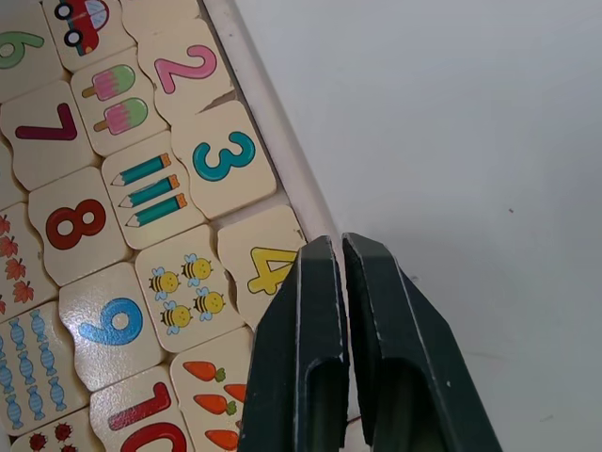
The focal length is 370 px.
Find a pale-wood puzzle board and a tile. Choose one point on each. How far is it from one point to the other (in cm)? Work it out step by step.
Pale-wood puzzle board: pixel (134, 157), depth ≈ 13.1 cm
Tile: pixel (147, 183), depth ≈ 12.9 cm
Offset across the image ≈ 1.0 cm
Depth offset = 13.1 - 12.9 = 0.2 cm
Straight-line distance = sqrt(offset across the image^2 + depth offset^2) = sqrt(1.0^2 + 0.2^2) = 1.0 cm
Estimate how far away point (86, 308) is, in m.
0.12
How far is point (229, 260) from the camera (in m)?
0.12
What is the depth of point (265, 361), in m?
0.06
